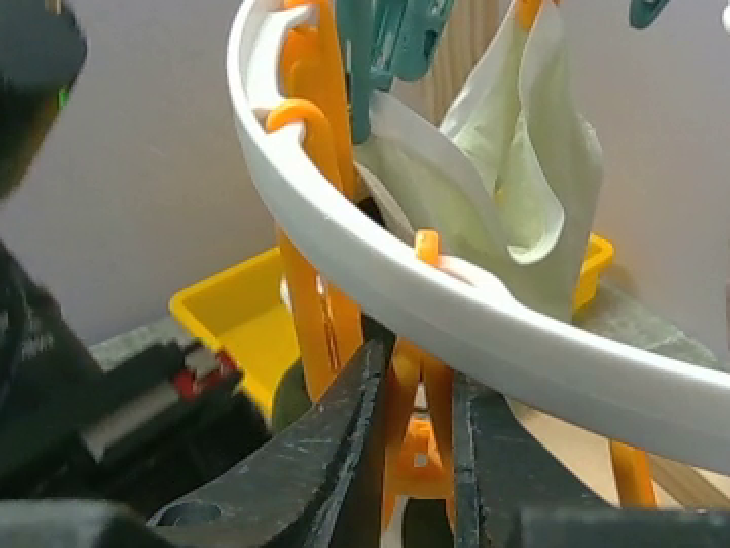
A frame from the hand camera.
Distance of pixel (x=242, y=299) from the lens (cm)? 81.7 cm.
Compare the depth of pixel (x=526, y=400) and pixel (x=329, y=96); which is closer to the camera? Pixel (x=526, y=400).
Pixel (x=688, y=431) to pixel (x=416, y=45), how far (cm)? 23.6 cm.
Answer this for the image: pixel (x=724, y=325) closer to the camera than pixel (x=688, y=431)? Answer yes or no. No.
